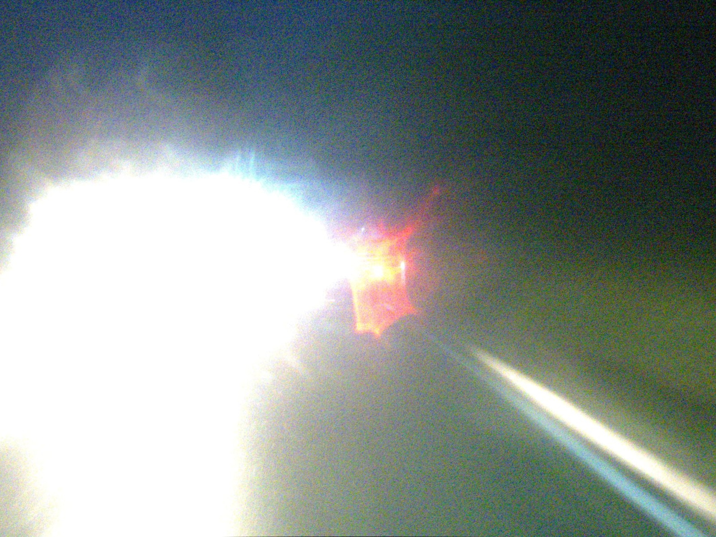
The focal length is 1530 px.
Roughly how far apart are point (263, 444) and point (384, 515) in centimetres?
313

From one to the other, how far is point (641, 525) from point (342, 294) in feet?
59.4

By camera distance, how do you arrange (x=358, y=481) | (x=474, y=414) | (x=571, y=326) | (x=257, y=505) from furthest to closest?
(x=571, y=326) > (x=474, y=414) > (x=358, y=481) > (x=257, y=505)

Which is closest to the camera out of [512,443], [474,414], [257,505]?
[257,505]

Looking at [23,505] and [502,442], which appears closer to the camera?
[23,505]

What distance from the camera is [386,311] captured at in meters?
27.0

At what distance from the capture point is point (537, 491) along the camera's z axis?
950 cm

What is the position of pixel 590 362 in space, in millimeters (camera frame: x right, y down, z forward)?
(2786, 1116, 18357)

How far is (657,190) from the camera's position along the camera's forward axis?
31.2 metres

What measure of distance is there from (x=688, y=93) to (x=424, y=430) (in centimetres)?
2062

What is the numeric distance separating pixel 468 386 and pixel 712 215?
12207 mm

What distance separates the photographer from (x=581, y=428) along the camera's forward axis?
1215cm

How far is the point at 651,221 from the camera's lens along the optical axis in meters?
31.0

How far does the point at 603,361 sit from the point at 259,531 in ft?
35.2

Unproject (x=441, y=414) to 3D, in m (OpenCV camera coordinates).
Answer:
(0.75, 1.31, 13.86)

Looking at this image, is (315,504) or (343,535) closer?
(343,535)

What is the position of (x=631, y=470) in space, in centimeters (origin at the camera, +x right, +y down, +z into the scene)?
(179, 131, 1003)

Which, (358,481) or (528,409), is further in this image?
(528,409)

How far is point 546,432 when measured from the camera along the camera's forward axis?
12.7m

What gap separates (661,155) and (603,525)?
79.7 ft

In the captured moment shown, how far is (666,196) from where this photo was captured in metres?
31.1

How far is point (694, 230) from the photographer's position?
26.2 m

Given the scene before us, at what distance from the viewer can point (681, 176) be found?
3150 cm
